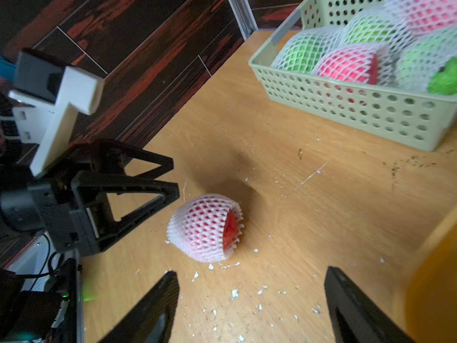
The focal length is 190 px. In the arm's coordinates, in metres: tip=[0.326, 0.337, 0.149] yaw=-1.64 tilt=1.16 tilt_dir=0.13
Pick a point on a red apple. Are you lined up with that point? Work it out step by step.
Red apple: pixel (231, 230)
Where the gripper would land if it went straight down: (308, 304)
Gap right in the image ~ -0.071 m
Gap up in the image ~ 0.069 m
Image right, in the arm's axes = (cos(yaw), sin(yaw)) = (cos(-1.64), sin(-1.64)) = (-0.069, -0.998)
Image up, in the arm's axes = (-sin(yaw), cos(yaw)) = (0.998, -0.069)
Move = gap right * image right + gap up * image up = -0.071 * (-0.069, -0.998) + 0.069 * (0.998, -0.069) = (0.074, 0.066) m
Goal = tip + move = (0.326, 0.337) + (0.074, 0.066) = (0.400, 0.403) m
Distance to move = sqrt(0.074**2 + 0.066**2) = 0.099 m
Lined up (within 0.02 m)? 0.099 >= 0.02, so no
